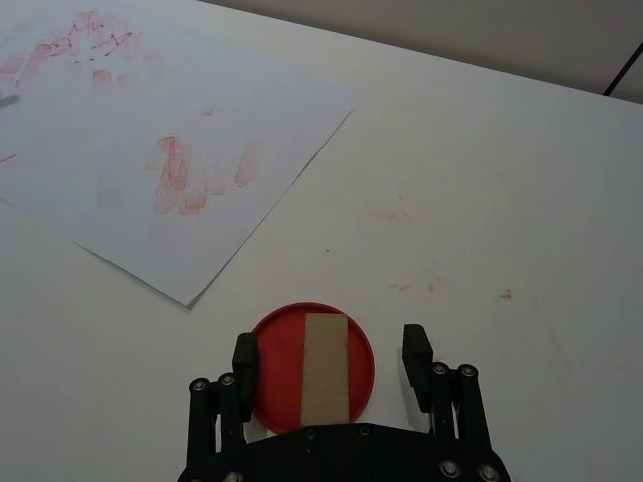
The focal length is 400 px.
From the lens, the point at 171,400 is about 195 mm away.
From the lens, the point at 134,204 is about 253 mm away.
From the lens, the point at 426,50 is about 365 mm away.
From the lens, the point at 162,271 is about 230 mm away.
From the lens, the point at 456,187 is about 271 mm away.
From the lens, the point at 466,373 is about 150 mm away.
